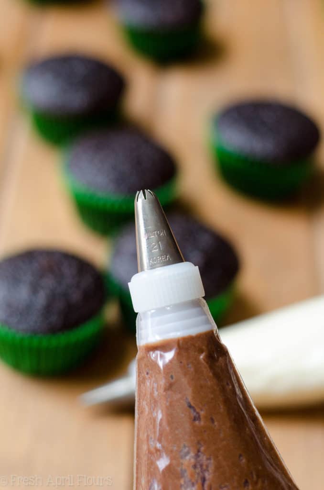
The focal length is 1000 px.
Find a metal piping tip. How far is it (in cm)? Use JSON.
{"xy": [154, 234], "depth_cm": 33.0}
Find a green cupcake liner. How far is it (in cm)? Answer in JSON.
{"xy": [131, 315], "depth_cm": 48.7}
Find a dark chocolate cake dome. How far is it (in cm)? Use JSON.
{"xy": [119, 162], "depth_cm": 54.6}
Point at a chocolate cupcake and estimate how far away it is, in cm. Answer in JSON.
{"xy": [192, 251], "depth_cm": 49.2}
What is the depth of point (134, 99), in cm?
67.0
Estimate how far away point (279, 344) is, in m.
0.45
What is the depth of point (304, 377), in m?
0.44
